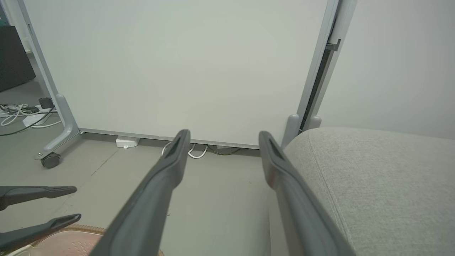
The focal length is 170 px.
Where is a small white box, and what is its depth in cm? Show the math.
Position in the image: (125, 142)
Opposite edges: (115, 141), (138, 143)
Span in the image = sqrt((138 - 115)^2 + (143 - 141)^2) = 23 px
Physical span: about 10.0 cm
Depth = focal length * physical span / span in the image = 170 * 10.0 / 23 = 73.9 cm
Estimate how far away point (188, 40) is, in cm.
54.3
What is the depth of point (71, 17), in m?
0.536
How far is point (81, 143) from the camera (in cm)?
80.8
